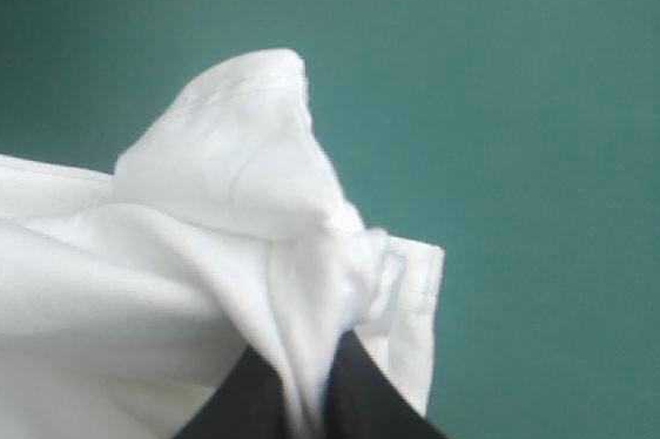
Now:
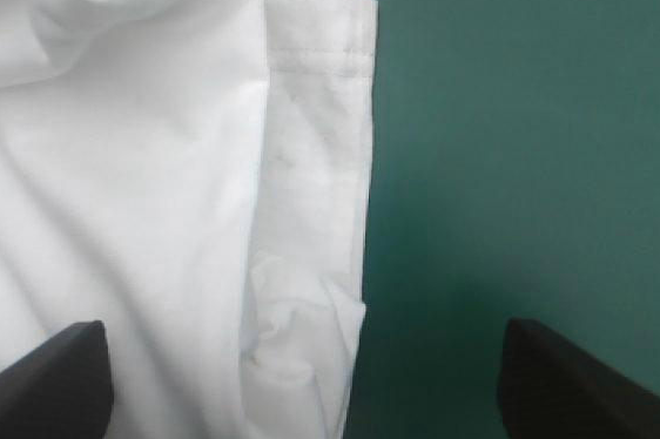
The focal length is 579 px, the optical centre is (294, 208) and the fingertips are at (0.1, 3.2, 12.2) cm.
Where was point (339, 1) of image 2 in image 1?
[423, 252]
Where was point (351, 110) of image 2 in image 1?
[420, 344]
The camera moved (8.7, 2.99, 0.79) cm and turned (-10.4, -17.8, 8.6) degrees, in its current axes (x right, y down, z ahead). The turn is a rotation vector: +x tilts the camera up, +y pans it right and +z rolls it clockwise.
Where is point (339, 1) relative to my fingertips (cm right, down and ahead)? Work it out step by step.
Match in image 1: (423, 252)
Lens distortion: small
Corrected for the turn = (423, 252) rotated by (10.4, 17.8, -8.6) degrees = (632, 107)
Disparity in x = 632 - 339 = 293 px
Pixels from centre = 632 - 294 = 338 px
Depth = (focal length * move right - pixels from centre * move ahead) / disparity = (579 * 8.7 - 338 * 0.79) / 293 = (5037.3 - 267.02) / 293 = 4770.28 / 293 = 16.3 cm
Right of the camera = (x - centre x) * depth / focal length = (339 - 294) * 16.3 / 579 = 1.3 cm
Down from the camera = (y - centre y) * depth / focal length = (1 - 208) * 16.3 / 579 = -5.8 cm
From the fingertips = (right, down, depth) - fingertips = (1.3, -5.8, 16.3) - (0.1, 3.2, 12.2) = (1.2, -9.0, 4.1) cm
Would the fingertips close on that exact spot? no
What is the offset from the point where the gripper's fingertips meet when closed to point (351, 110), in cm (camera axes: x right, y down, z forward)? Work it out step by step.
Match in image 1: (420, 344)
Lens distortion: small
Corrected for the turn = (420, 344) rotated by (10.4, 17.8, -8.6) degrees = (637, 210)
Disparity in x = 637 - 351 = 286 px
Pixels from centre = 637 - 294 = 343 px
Depth = (focal length * move right - pixels from centre * move ahead) / disparity = (579 * 8.7 - 343 * 0.79) / 286 = (5037.3 - 270.97) / 286 = 4766.33 / 286 = 16.7 cm
Right of the camera = (x - centre x) * depth / focal length = (351 - 294) * 16.7 / 579 = 1.6 cm
Down from the camera = (y - centre y) * depth / focal length = (110 - 208) * 16.7 / 579 = -2.8 cm
From the fingertips = (right, down, depth) - fingertips = (1.6, -2.8, 16.7) - (0.1, 3.2, 12.2) = (1.5, -6.0, 4.5) cm
Would the fingertips close on that exact spot? no
